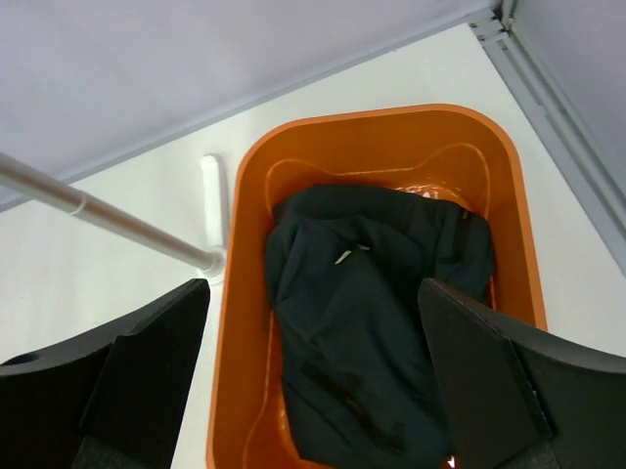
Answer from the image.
Pixel (302, 198) is how far from the camera? I need it in cm.
=> about 42.4 cm
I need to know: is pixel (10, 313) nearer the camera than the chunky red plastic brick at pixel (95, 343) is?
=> not found
